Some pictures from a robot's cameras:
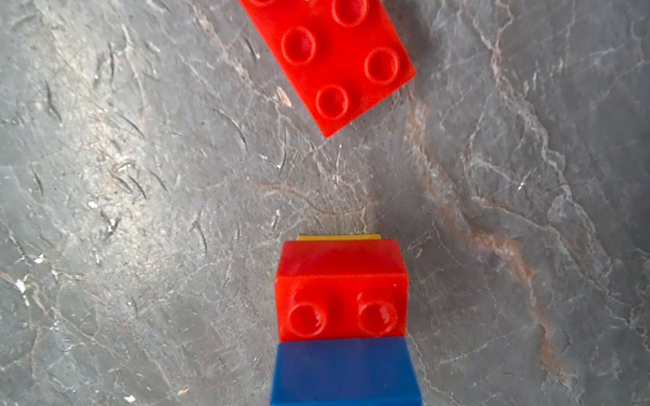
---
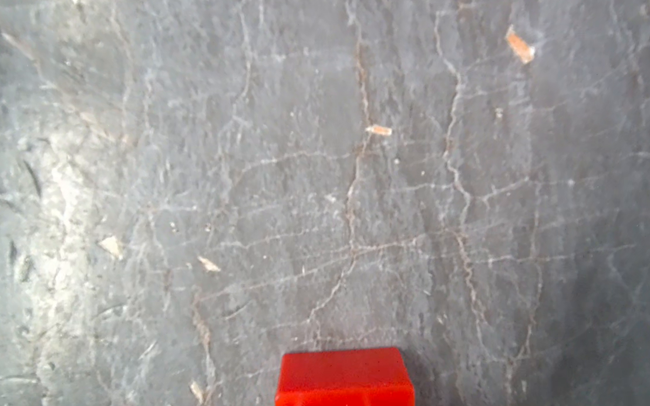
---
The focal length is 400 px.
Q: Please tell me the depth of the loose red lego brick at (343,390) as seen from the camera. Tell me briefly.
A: About 81 mm from the camera.
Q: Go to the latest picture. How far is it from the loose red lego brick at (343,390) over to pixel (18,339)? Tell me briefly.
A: I'd say 86 mm.
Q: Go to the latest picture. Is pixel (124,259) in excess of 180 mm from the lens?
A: no
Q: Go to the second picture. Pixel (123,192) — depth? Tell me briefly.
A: That's 100 mm.
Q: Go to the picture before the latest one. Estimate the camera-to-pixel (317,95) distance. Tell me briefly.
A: The camera is 111 mm from pixel (317,95).
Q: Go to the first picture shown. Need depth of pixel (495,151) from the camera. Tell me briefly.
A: Maybe 138 mm.
